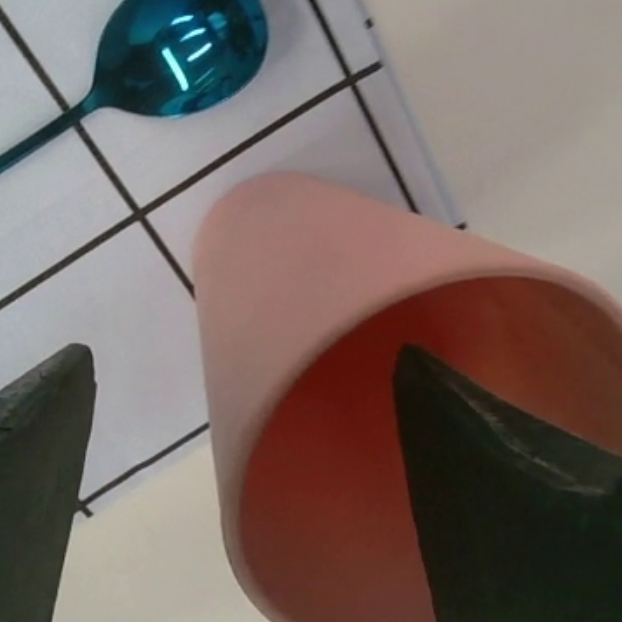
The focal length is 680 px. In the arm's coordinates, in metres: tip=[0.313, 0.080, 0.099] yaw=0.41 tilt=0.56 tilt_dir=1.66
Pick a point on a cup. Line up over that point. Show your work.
Cup: pixel (317, 276)
Going straight down, the gripper lands at: (216, 297)
Offset right in the picture ≈ 0.012 m
Offset up in the picture ≈ 0.022 m
Picture right, in the arm's axes = (cos(yaw), sin(yaw)) = (cos(0.41), sin(0.41)) = (0.917, 0.399)
Picture up, in the arm's axes = (-sin(yaw), cos(yaw)) = (-0.399, 0.917)
Move = offset right * picture right + offset up * picture up = 0.012 * (0.917, 0.399) + 0.022 * (-0.399, 0.917) = (0.002, 0.025) m
Goal = tip + move = (0.313, 0.080) + (0.002, 0.025) = (0.315, 0.105) m
Length of the move = sqrt(0.002^2 + 0.025^2) = 0.025 m
Lined up before the move (within 0.02 m)? 0.025 >= 0.02, so no
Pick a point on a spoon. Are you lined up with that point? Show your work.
Spoon: pixel (182, 44)
Going straight down, the gripper lands at: (216, 297)
Offset right in the picture ≈ -0.004 m
Offset up in the picture ≈ 0.063 m
Picture right, in the arm's axes = (cos(yaw), sin(yaw)) = (cos(0.41), sin(0.41)) = (0.917, 0.399)
Picture up, in the arm's axes = (-sin(yaw), cos(yaw)) = (-0.399, 0.917)
Move = offset right * picture right + offset up * picture up = -0.004 * (0.917, 0.399) + 0.063 * (-0.399, 0.917) = (-0.029, 0.056) m
Goal = tip + move = (0.313, 0.080) + (-0.029, 0.056) = (0.284, 0.136) m
Length of the move = sqrt((-0.029)^2 + 0.056^2) = 0.063 m
Lined up (within 0.02 m)? 0.063 >= 0.02, so no
